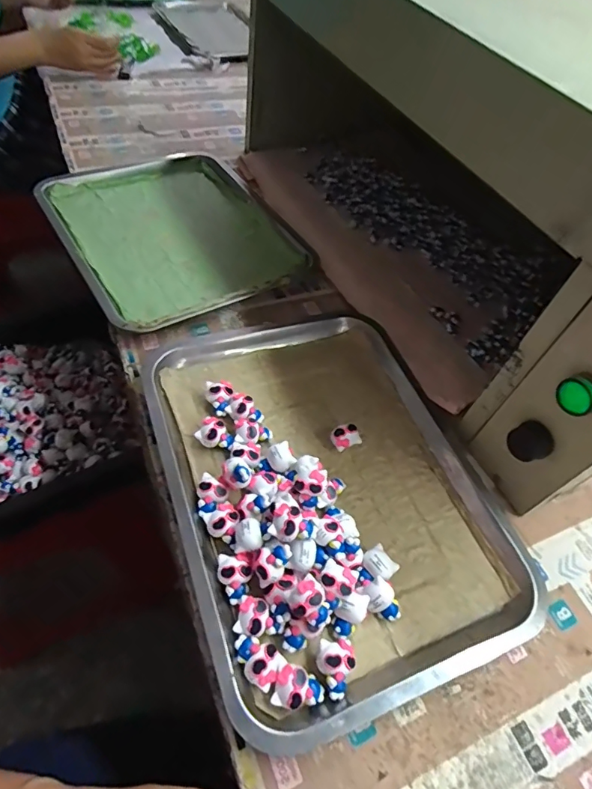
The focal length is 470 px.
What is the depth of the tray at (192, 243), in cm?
61.1
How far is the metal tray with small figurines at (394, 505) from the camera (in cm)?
41.4
